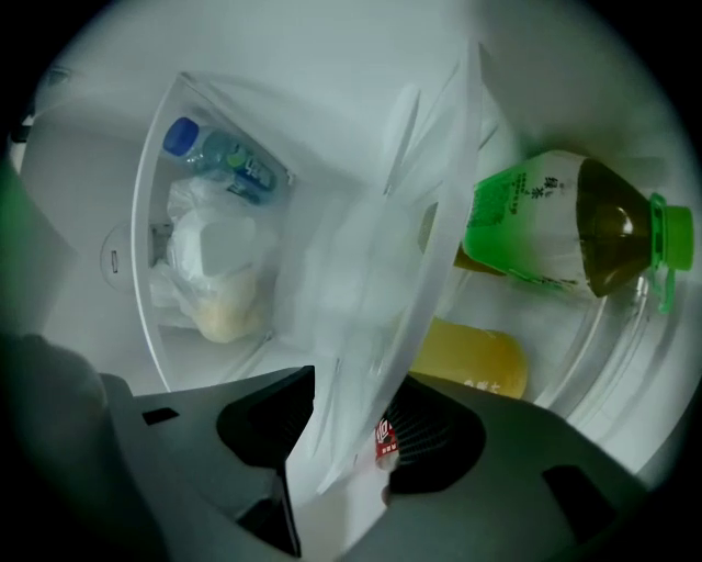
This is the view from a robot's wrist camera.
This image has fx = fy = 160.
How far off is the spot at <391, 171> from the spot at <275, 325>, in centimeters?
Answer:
41.9
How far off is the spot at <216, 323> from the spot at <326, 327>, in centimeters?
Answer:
23.5
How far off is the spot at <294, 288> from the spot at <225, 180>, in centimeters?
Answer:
26.0
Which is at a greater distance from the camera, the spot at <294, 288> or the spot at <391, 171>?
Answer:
spot at <294, 288>
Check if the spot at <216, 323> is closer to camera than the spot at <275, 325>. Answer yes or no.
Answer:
yes
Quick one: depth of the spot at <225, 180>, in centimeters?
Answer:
16.0
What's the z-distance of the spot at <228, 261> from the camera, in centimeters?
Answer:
20.5
